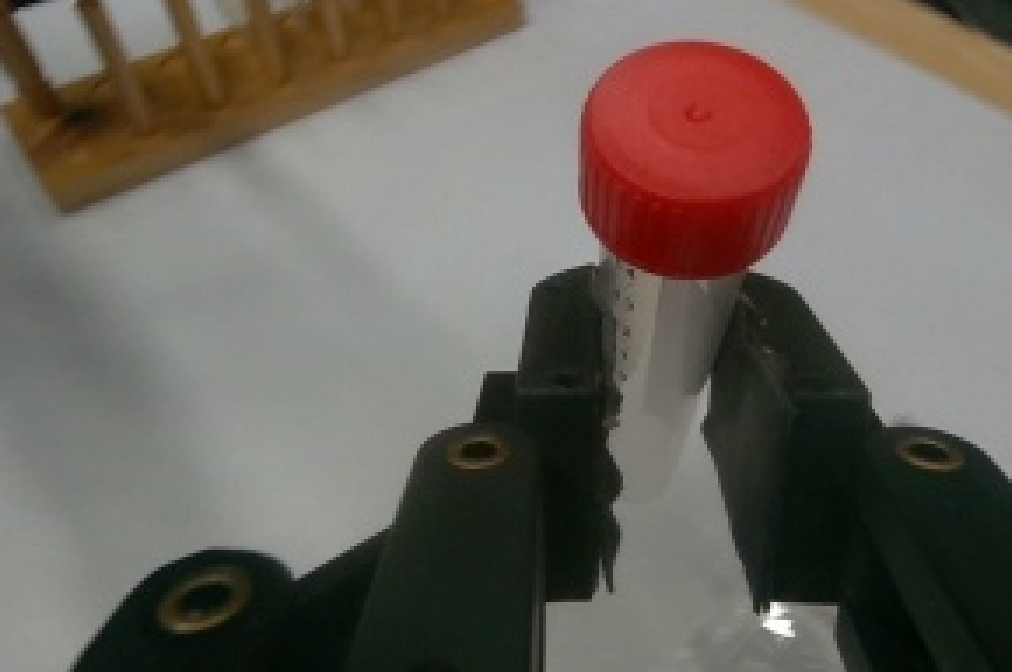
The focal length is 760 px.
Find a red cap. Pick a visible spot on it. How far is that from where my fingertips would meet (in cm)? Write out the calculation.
Where the fingertips would meet: at (643, 337), depth ≈ 11.2 cm
Red cap: at (695, 127), depth ≈ 5.4 cm
Forward = object depth - fingertip depth = 5.4 - 11.2 = -5.8 cm
Right of the fingertips ≈ -0.1 cm
Down from the fingertips ≈ -1.8 cm
Straight-line distance = √(forward² + right² + down²) = √((-5.8)² + (-0.1)² + (-1.8)²) = 6.1 cm
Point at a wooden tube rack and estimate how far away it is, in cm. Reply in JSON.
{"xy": [117, 127], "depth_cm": 32.3}
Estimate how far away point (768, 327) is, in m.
0.083
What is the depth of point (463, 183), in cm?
33.1
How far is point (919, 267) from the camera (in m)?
0.311
